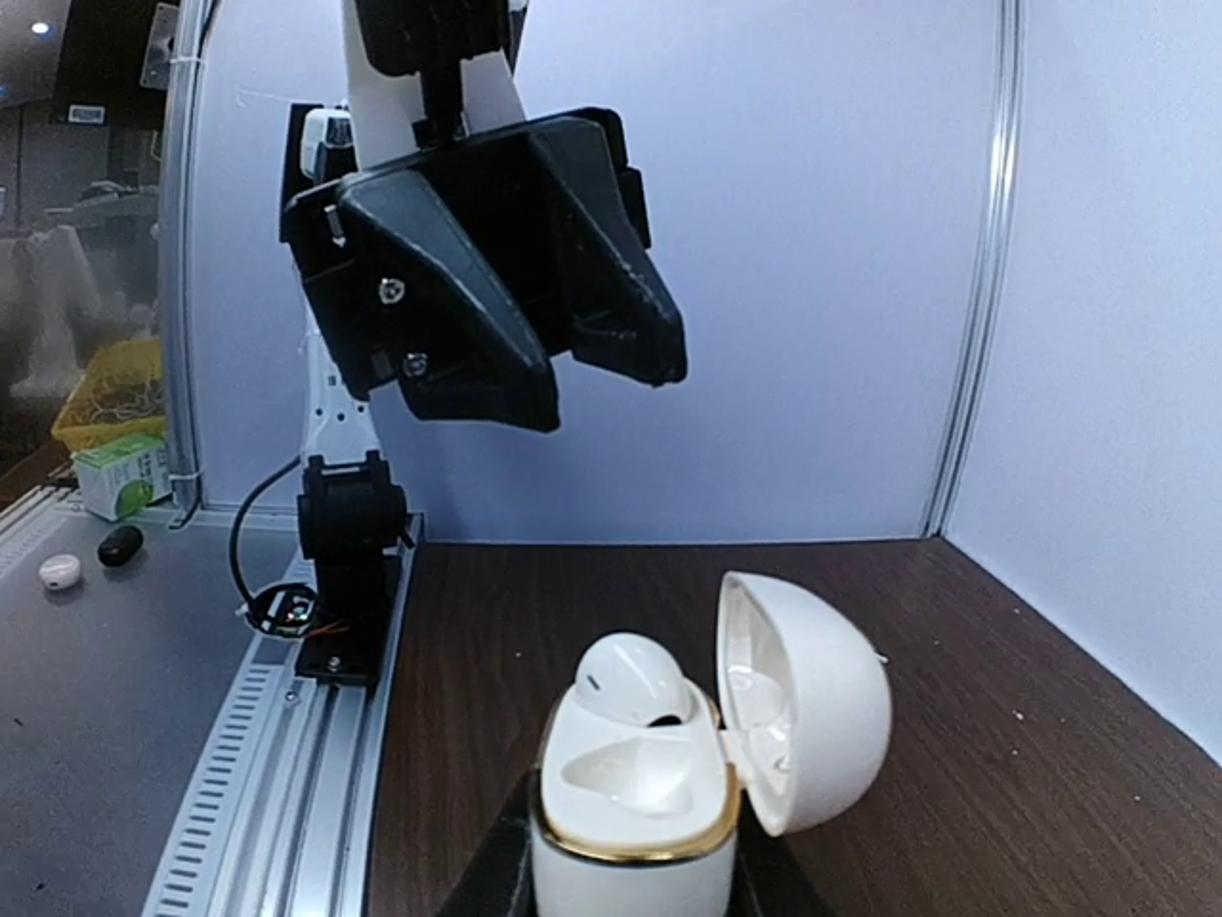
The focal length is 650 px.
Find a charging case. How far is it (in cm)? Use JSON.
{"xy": [634, 810], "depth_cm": 6.3}
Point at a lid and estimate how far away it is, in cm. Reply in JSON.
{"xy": [804, 692], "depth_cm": 6.7}
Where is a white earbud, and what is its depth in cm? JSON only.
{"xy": [631, 679], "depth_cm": 8.2}
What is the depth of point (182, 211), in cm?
55.8
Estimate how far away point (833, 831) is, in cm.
36.1
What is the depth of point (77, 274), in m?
0.894
